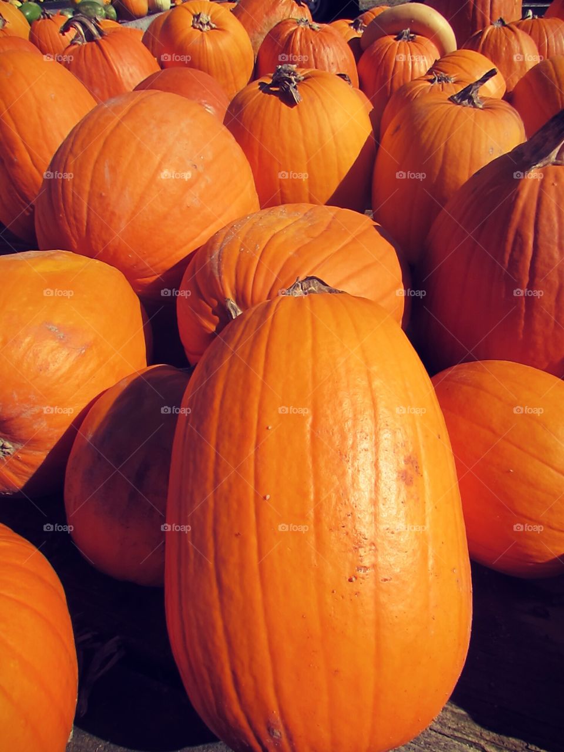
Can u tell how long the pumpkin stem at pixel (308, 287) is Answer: ~66 millimetres
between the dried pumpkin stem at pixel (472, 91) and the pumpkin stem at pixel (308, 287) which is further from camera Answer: the dried pumpkin stem
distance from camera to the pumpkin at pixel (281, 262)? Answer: ~888 millimetres
